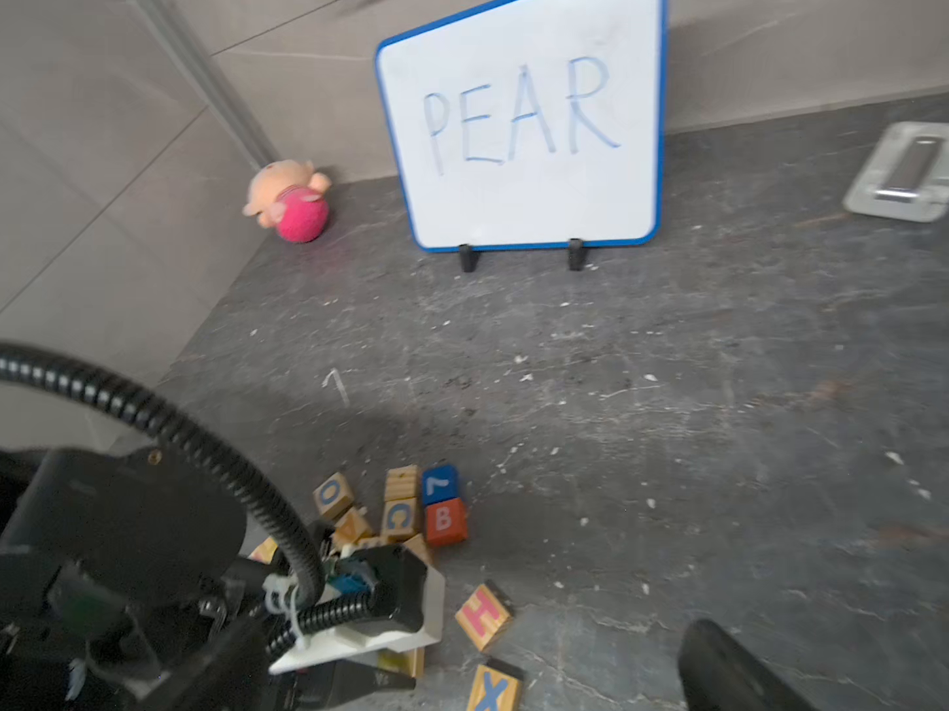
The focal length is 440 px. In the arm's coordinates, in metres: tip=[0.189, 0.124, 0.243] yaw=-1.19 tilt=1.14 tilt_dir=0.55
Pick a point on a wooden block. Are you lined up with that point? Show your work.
Wooden block: at (447, 515)
Spot straight below the gripper: (612, 707)
Error right in the image ≈ -0.112 m
Error up in the image ≈ 0.124 m
Image right, in the arm's axes = (cos(yaw), sin(yaw)) = (cos(-1.19), sin(-1.19)) = (0.372, -0.928)
Image up, in the arm's axes = (-sin(yaw), cos(yaw)) = (0.928, 0.372)
Move = error right × image right + error up × image up = -0.112 × (0.372, -0.928) + 0.124 × (0.928, 0.372) = (0.073, 0.150) m
New position = tip + move = (0.189, 0.124) + (0.073, 0.150) = (0.262, 0.274) m
Length of the move = √(0.073² + 0.150²) = 0.167 m
Lined up (within 0.02 m)? 0.167 ≥ 0.02, so no
